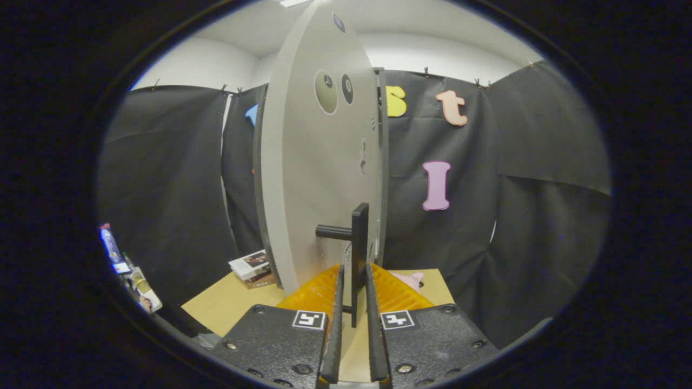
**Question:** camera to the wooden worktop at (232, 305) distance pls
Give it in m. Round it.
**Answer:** 0.51

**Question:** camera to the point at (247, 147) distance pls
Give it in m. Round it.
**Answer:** 1.00

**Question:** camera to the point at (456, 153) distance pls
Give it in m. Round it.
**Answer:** 0.87

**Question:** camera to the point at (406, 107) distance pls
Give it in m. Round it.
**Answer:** 0.86

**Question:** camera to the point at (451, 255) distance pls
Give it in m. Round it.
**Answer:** 1.02

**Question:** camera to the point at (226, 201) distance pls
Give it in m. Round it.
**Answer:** 1.04

